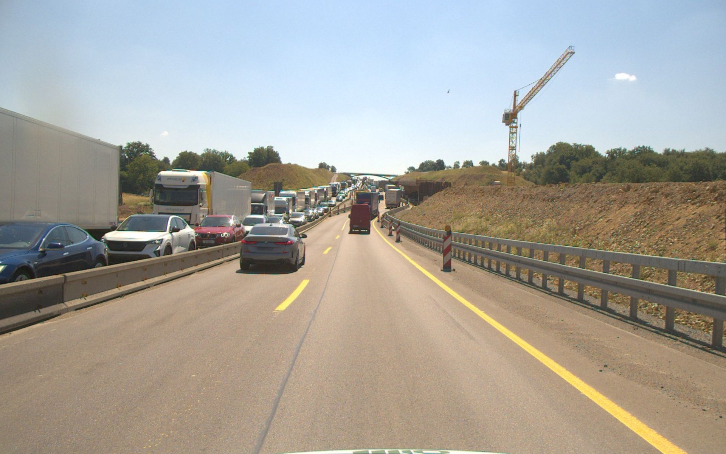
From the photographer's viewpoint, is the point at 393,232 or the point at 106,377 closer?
the point at 106,377

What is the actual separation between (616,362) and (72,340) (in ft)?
22.0

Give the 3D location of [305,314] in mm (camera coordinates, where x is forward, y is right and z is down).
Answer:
(10254, -1070, 1463)

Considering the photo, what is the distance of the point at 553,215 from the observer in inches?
1520

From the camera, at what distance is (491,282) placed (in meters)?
17.2

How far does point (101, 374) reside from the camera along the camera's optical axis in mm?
5962

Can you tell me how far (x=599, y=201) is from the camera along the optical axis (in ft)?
113

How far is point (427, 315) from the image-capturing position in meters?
10.4

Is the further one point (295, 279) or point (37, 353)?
point (295, 279)

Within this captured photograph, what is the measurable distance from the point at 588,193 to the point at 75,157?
97.2ft

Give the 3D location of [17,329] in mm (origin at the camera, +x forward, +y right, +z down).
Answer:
(8341, -4807, 1381)

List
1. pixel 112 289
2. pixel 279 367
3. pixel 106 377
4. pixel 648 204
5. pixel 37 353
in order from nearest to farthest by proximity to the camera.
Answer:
pixel 106 377
pixel 279 367
pixel 37 353
pixel 112 289
pixel 648 204

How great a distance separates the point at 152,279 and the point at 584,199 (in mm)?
29292

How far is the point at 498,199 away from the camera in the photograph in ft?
188

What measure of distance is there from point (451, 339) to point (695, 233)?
17.2 m

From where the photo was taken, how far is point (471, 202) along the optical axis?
68.2 meters

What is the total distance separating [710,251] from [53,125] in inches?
798

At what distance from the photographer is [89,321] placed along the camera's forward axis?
9219mm

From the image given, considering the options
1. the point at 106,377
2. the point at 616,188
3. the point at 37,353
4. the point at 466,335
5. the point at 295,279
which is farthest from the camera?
the point at 616,188

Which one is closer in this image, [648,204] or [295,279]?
[295,279]

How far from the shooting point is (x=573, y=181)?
4347 centimetres

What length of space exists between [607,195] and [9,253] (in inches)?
1247

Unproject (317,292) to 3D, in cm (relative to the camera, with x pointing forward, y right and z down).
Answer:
(1360, -115, 146)
